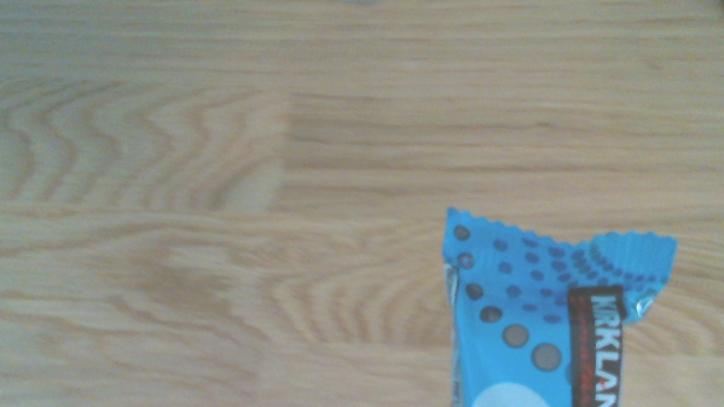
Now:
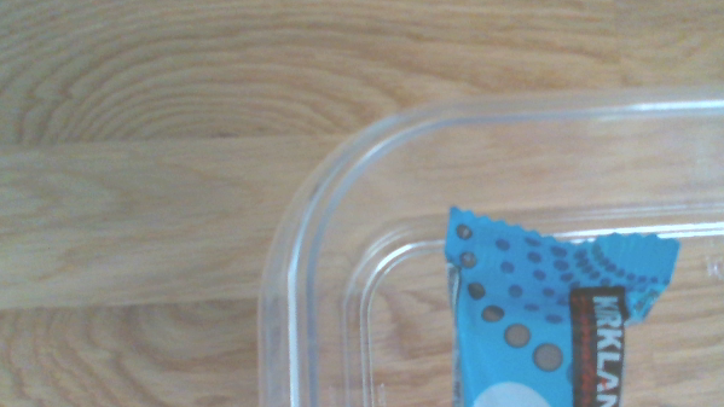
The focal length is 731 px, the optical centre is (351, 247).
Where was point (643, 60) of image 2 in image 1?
out of view
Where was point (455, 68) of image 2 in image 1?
out of view
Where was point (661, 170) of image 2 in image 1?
out of view
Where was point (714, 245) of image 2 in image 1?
out of view
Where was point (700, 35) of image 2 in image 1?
out of view
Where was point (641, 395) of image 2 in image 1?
out of view
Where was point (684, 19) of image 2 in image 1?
out of view
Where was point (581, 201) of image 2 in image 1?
out of view
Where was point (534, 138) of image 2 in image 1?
out of view
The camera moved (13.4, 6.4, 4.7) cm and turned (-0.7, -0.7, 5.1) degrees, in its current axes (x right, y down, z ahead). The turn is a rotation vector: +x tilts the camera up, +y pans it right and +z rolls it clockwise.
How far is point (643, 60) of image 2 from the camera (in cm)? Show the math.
In image 1: out of view, so can't triangulate
Depth by eye ≈ 24.0 cm
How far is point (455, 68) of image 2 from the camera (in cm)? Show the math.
In image 1: out of view, so can't triangulate
Depth by eye ≈ 23.8 cm
